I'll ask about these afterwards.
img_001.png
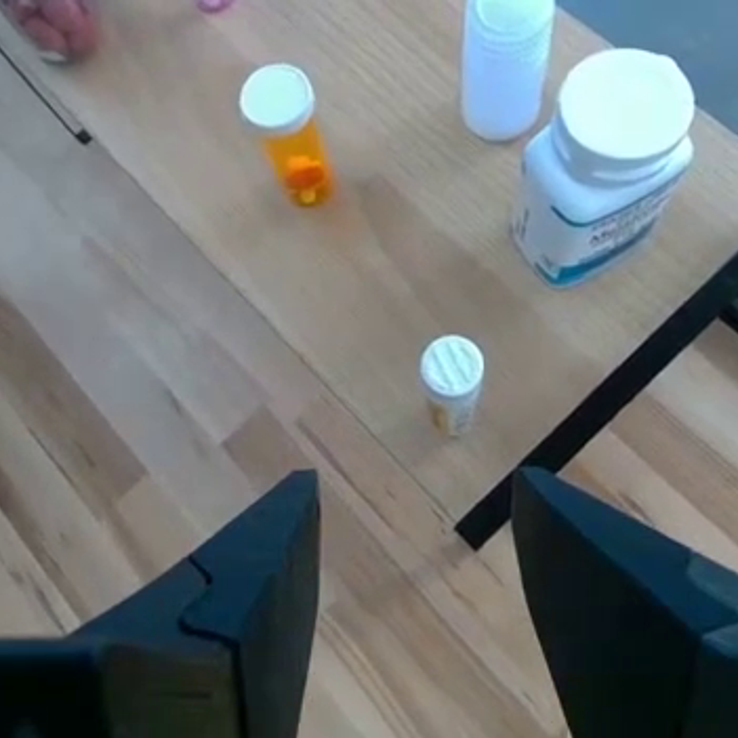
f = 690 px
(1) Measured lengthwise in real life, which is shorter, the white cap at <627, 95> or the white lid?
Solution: The white lid
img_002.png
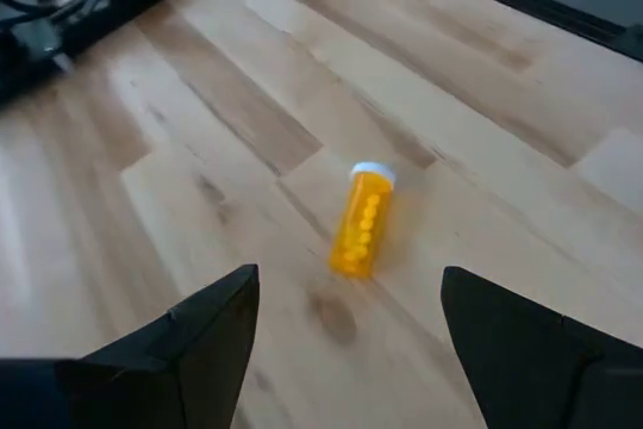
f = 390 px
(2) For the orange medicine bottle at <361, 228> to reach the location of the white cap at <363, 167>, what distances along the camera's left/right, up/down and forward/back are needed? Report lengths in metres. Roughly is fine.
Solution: Right by 0.00 meters, up by 0.03 meters, forward by 0.01 meters
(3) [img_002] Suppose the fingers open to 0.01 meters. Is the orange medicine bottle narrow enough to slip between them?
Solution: Nope
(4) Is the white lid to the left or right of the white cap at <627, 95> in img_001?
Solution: Left
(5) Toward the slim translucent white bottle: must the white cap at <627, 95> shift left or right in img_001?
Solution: Left
